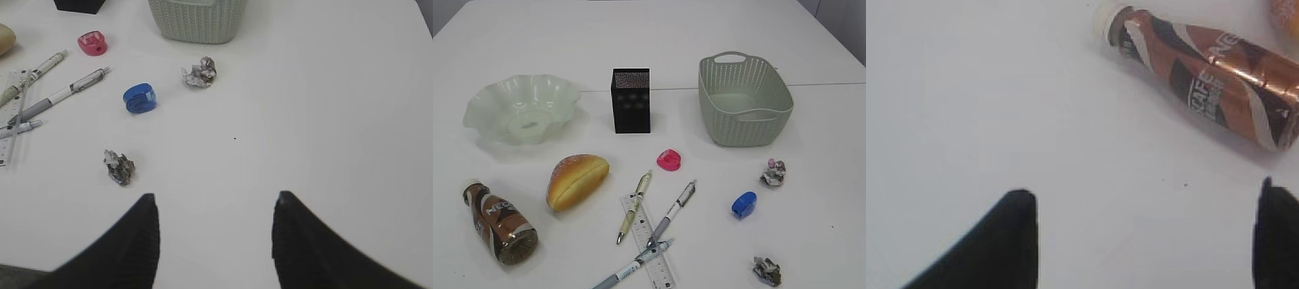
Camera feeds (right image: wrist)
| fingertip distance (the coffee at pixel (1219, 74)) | 27cm |
